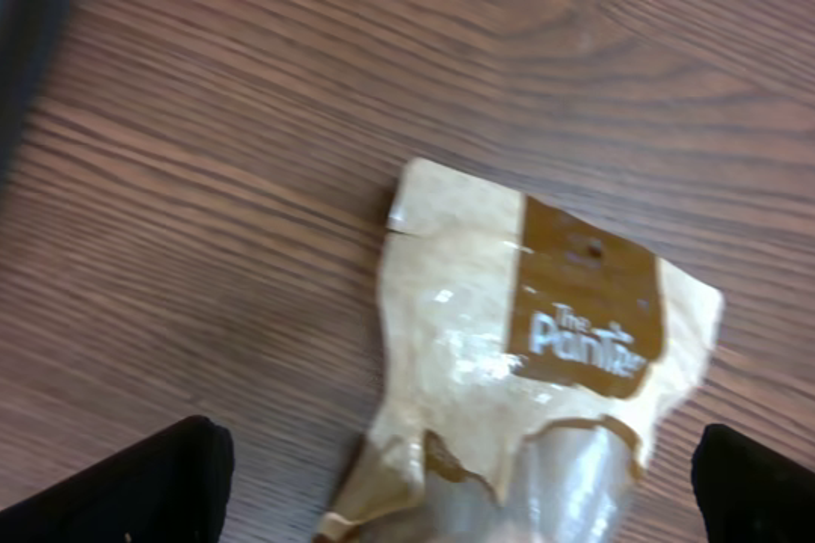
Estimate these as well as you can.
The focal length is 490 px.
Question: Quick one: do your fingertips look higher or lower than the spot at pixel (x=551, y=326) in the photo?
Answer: lower

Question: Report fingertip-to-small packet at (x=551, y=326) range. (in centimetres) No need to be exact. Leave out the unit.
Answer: 8

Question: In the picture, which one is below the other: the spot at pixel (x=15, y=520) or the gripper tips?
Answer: the spot at pixel (x=15, y=520)

